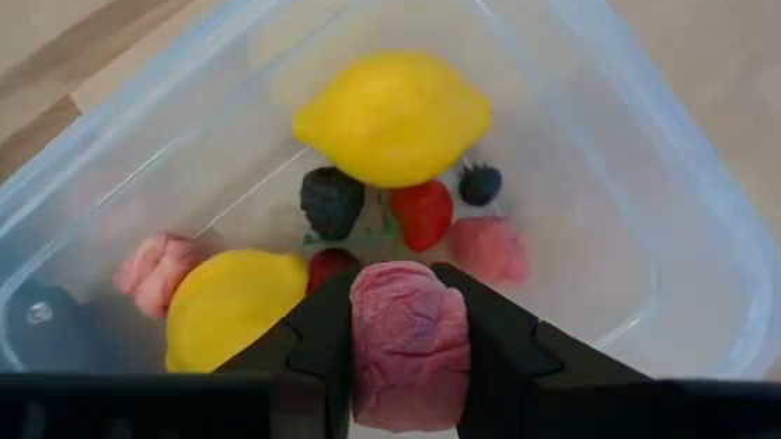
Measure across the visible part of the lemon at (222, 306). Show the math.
Real size ≈ 5.0 cm
Edges: (167, 348), (290, 255)
Size in pixels = √((290 - 167)² + (348 - 255)²) = 154 px
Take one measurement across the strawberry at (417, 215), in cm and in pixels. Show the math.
Real size ≈ 2.1 cm
Edges: (398, 224), (452, 201)
Size in pixels = √((452 - 398)² + (224 - 201)²) = 59 px
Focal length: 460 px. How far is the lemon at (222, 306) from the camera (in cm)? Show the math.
Distance = focal length · real size / size in pixels = 460 · 5.0 / 154 = 14.9 cm
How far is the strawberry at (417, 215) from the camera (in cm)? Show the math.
Distance = focal length · real size / size in pixels = 460 · 2.1 / 59 = 16.4 cm
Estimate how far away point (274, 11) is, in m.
0.17
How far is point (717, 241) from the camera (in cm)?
17.3
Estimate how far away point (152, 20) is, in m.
0.17
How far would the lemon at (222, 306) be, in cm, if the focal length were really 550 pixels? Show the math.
Distance = focal length · real size / size in pixels = 550 · 5.0 / 154 = 17.9 cm
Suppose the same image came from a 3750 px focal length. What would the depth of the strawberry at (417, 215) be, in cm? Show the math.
Distance = focal length · real size / size in pixels = 3750 · 2.1 / 59 = 133.5 cm
